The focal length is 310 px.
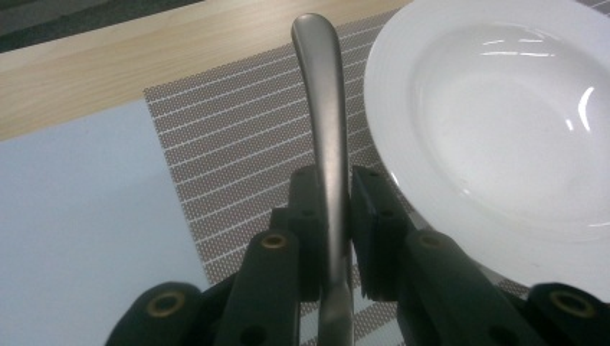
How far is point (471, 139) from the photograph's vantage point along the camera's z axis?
8.03 inches

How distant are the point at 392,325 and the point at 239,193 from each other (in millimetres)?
111

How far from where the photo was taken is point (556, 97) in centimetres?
21.7

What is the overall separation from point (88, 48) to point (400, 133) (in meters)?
0.25

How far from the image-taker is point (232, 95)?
21.4 cm

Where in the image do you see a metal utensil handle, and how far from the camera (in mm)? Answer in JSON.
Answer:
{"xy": [327, 130], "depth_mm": 96}

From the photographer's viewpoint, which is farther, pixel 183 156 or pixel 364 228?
pixel 183 156

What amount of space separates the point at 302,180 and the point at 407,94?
0.412 feet

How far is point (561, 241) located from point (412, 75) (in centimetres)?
12.3

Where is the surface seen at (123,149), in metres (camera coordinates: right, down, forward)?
(-0.113, -0.014, 0.194)

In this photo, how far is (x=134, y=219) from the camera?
0.580 ft

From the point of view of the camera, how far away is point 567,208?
0.606 ft

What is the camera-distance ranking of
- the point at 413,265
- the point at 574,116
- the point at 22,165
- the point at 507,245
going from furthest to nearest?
the point at 574,116 → the point at 22,165 → the point at 507,245 → the point at 413,265

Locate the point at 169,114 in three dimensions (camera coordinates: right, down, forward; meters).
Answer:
(-0.089, -0.038, 0.205)

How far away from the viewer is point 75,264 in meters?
0.17

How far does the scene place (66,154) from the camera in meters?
0.19

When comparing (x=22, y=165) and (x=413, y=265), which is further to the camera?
(x=22, y=165)

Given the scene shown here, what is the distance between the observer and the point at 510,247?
155mm
